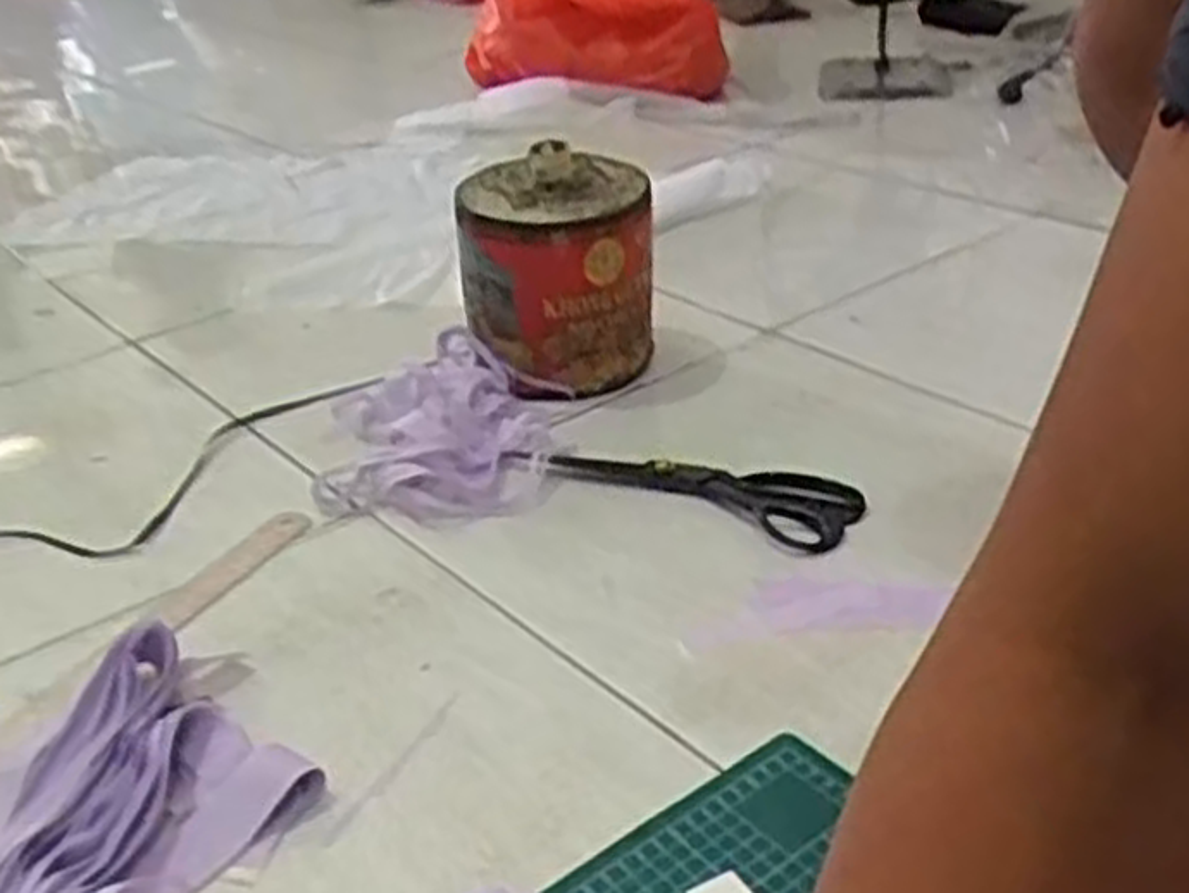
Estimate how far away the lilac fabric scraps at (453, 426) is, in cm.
91.1
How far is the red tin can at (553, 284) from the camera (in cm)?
97.7
